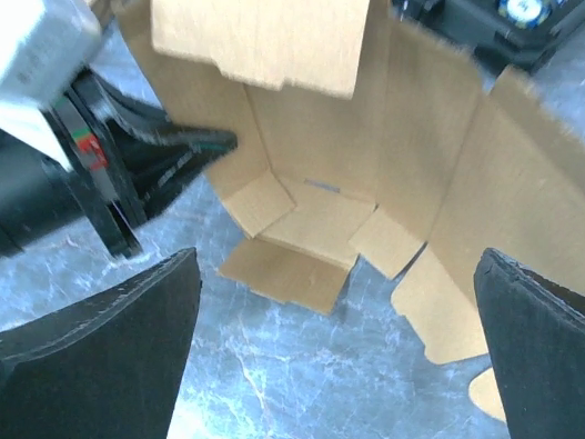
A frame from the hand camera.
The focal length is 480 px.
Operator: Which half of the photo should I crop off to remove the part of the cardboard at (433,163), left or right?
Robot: right
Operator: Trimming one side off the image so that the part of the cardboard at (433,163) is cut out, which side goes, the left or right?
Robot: right
